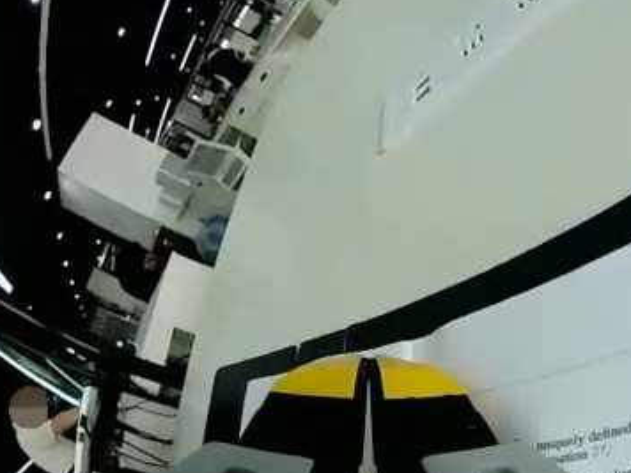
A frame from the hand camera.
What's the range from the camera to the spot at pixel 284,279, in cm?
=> Approx. 29.2 centimeters.
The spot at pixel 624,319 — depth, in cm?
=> Approx. 5.9 centimeters.
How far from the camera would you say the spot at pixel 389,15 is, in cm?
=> Approx. 33.7 centimeters.
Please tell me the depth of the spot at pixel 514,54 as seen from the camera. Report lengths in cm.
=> Approx. 13.9 centimeters.
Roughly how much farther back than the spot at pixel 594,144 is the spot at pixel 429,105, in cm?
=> Approx. 10.4 centimeters.
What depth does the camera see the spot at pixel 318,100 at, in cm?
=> Approx. 43.9 centimeters.
